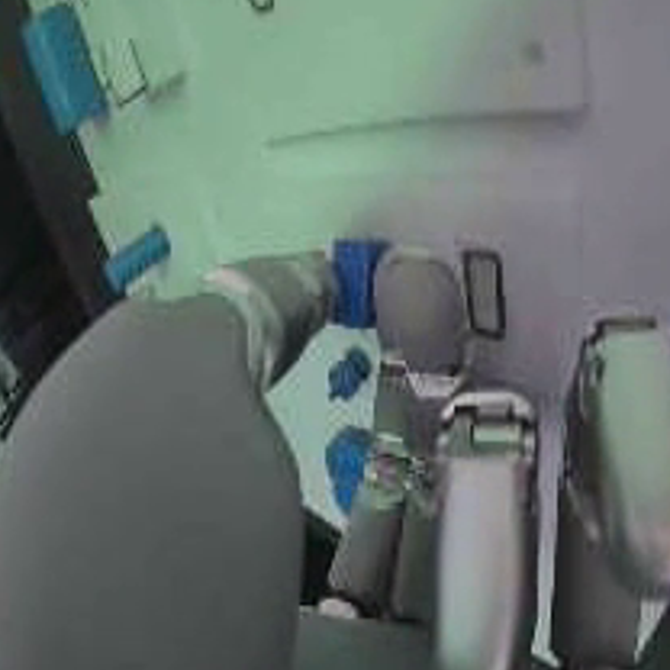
(1) camera to the surface at (381,136) longer than camera to the surface at (56,1)?
Solution: No
(2) Tell which is farther away: the surface at (172,233) or the surface at (339,330). Answer in a sentence.
Solution: The surface at (172,233) is farther.
(3) what depth is the surface at (243,239) at
Answer in a sentence.
Solution: The depth is 22.6 centimetres.
(4) The surface at (603,4) is how far from the camera? Tell me briefly.
Solution: Estimated at 7.4 centimetres.
(5) From where this photo was taken, how far away is the surface at (204,239)? Tell me briefly.
Solution: Approximately 25.6 centimetres.
(6) Determine the distance from the surface at (603,4) to the surface at (339,330). Answer in a sentence.
Solution: It's about 16.0 centimetres.
(7) Could you tell me how far apart the surface at (204,239) and the surface at (243,239) really are? Answer in a sentence.
Solution: It's about 4.3 centimetres.
